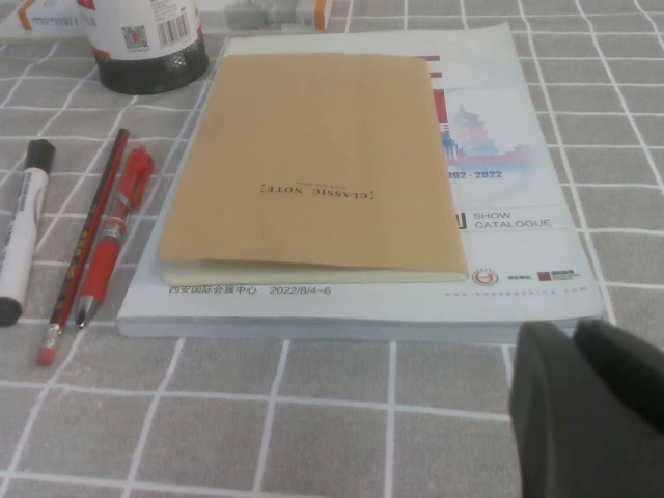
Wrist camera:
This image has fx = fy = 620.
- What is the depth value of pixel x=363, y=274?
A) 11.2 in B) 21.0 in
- A)
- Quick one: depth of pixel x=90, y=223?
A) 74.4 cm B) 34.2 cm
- B)
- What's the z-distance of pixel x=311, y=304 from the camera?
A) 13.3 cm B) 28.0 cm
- B)
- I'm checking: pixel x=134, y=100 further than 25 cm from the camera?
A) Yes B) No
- A)
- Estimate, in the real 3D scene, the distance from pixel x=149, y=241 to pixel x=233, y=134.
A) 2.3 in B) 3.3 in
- B)
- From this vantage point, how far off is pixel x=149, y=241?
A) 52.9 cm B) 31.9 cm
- B)
